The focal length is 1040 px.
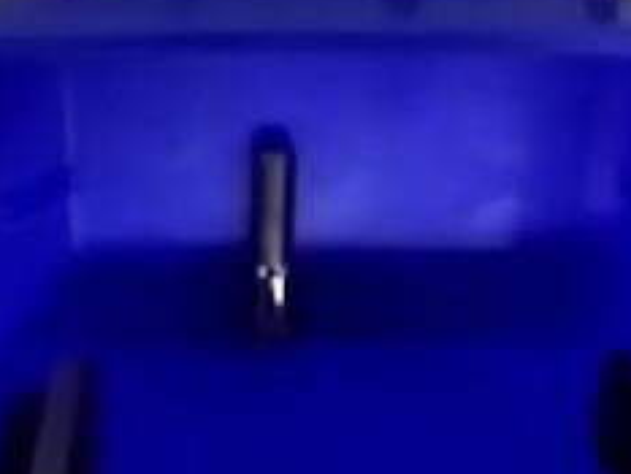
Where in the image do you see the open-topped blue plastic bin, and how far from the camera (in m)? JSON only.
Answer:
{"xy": [112, 150], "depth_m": 0.234}

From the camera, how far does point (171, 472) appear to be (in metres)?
0.20

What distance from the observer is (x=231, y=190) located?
242 mm

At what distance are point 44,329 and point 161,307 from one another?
28 millimetres

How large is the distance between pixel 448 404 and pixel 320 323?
40 millimetres

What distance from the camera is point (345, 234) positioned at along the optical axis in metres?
0.25

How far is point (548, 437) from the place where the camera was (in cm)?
21.5

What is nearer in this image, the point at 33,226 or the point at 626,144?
the point at 33,226

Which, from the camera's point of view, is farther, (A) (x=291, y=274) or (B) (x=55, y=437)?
(A) (x=291, y=274)

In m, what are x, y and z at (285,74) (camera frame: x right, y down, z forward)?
(-0.006, -0.037, 0.233)

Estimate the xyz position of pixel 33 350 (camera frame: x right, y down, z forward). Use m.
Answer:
(-0.063, 0.026, 0.228)

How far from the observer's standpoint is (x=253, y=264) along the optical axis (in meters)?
0.25

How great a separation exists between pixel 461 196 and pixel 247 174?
2.06 inches

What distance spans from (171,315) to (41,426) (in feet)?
0.34

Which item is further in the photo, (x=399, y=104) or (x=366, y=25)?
(x=399, y=104)

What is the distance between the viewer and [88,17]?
16.5 centimetres

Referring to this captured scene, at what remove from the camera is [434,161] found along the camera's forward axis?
24.7 cm

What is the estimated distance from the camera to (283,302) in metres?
0.24
